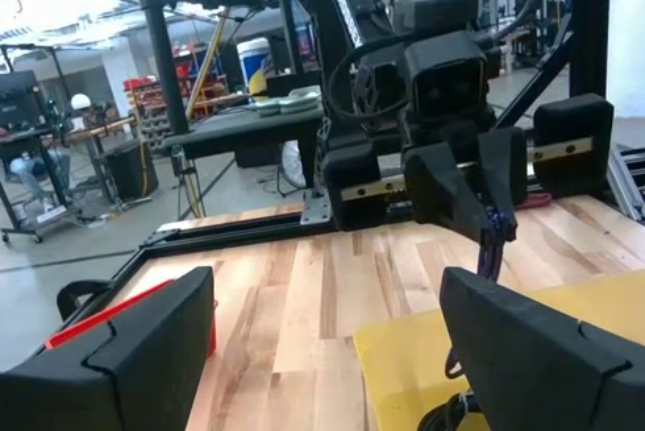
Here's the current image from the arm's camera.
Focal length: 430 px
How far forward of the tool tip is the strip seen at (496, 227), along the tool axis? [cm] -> 11.7 cm
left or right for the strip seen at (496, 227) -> right
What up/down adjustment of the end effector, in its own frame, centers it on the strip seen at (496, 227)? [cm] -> 3.1 cm down
